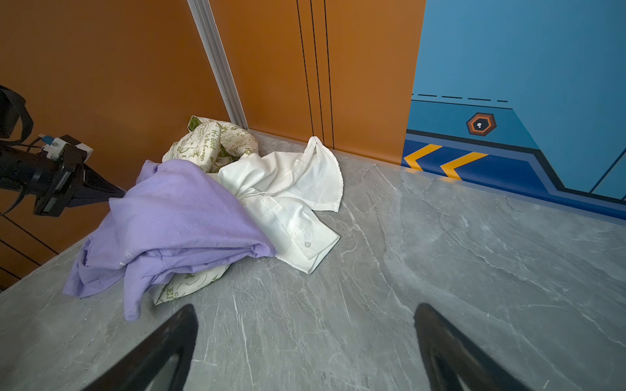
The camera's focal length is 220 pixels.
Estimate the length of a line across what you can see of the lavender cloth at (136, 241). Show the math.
Real span ≈ 34.7 cm
Endpoints: (70, 273), (234, 197)
Apparent span = √((234 - 70)² + (273 - 197)²) = 181 px
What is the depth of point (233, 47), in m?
0.693
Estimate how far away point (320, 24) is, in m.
0.503
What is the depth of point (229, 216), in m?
0.367
